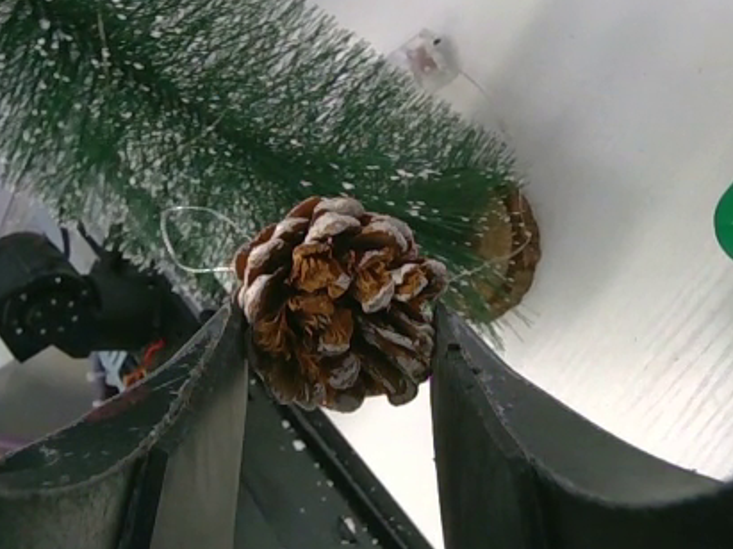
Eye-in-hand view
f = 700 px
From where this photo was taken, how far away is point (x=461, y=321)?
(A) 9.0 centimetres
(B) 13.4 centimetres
(B)
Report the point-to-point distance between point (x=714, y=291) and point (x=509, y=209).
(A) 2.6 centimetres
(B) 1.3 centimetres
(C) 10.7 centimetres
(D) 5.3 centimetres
(C)
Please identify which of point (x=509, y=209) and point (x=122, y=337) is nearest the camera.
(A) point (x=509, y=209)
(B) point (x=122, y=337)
(A)
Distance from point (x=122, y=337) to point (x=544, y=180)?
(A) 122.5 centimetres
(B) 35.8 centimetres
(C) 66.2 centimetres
(B)
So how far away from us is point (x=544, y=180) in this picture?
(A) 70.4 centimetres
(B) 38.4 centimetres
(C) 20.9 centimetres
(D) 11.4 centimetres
(B)
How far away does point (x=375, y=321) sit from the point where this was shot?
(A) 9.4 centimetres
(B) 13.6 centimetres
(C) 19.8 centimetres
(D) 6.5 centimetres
(B)
